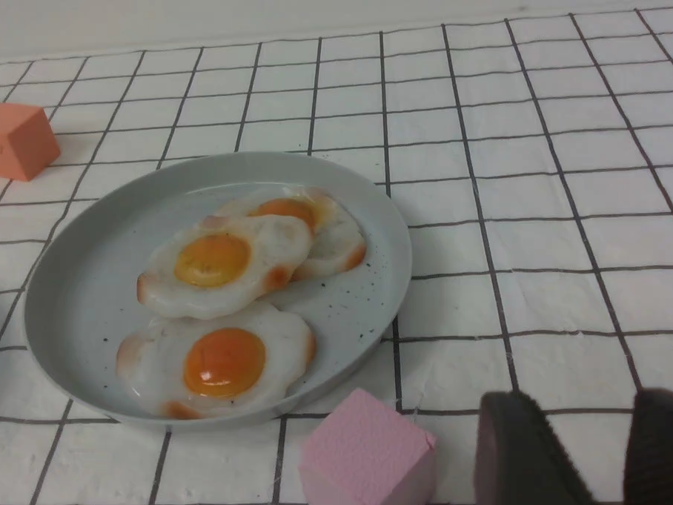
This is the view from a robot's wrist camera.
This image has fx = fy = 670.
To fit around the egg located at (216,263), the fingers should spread 88 millimeters.
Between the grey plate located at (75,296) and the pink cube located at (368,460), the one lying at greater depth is the grey plate.
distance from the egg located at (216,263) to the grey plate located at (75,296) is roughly 78 millimeters
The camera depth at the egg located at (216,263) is 325 millimeters.
